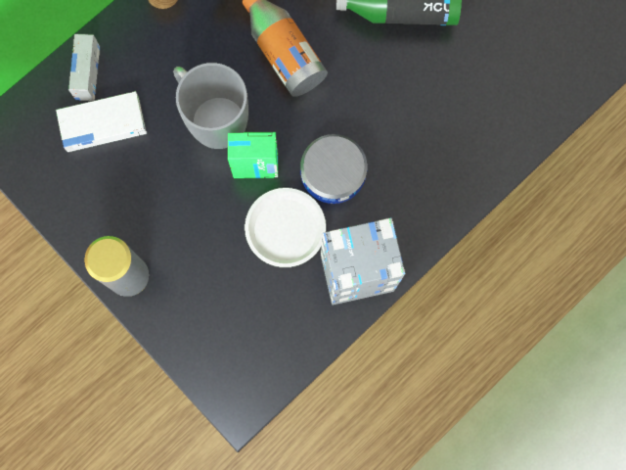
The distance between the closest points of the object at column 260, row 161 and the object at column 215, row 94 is 0.005 metres.
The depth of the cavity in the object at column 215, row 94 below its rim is 0.100 metres.
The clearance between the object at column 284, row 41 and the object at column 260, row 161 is 0.074 metres.
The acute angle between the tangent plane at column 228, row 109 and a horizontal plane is 0°.
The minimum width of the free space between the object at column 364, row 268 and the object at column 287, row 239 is 0.005 metres.
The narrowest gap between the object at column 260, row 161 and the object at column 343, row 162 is 0.030 metres.
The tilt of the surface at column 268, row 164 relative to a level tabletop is 90°.
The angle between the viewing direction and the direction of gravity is 11°.
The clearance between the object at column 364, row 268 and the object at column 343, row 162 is 0.061 metres.
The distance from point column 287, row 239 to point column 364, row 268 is 0.182 metres.
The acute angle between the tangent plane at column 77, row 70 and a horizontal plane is 0°.
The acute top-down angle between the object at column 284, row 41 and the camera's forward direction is 34°.
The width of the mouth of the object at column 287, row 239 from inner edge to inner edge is 0.094 metres.
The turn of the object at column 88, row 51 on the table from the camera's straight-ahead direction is 1°.
